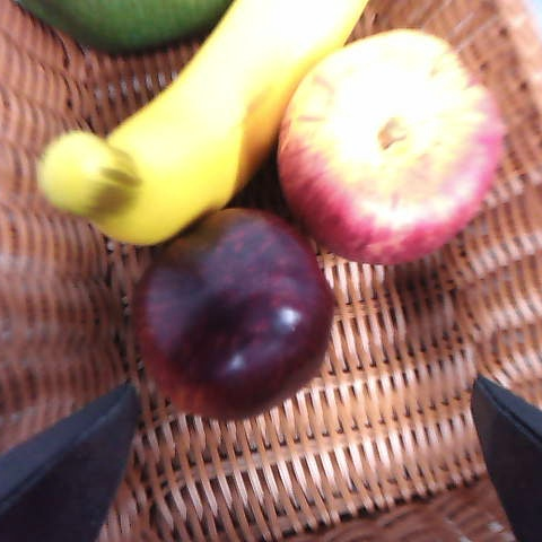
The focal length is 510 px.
* **sideways and up-down TCP shift to the banana at [191, 129]:** 34 mm to the left / 58 mm up
* **required lateral move for the wicker basket at [422, 374]:** right
* **depth to the plum at [233, 311]:** 132 mm
* **end effector centering move for the plum at [233, 311]:** 20 mm to the left / 15 mm up
* **lateral and vertical end effector move to the red-yellow apple at [388, 140]:** 23 mm to the right / 55 mm up
* **the green fruit at [123, 17] offset left or right of the jaws:** 65 mm to the left
* **the banana at [191, 129] approach depth from the jaw tips:** 49 mm
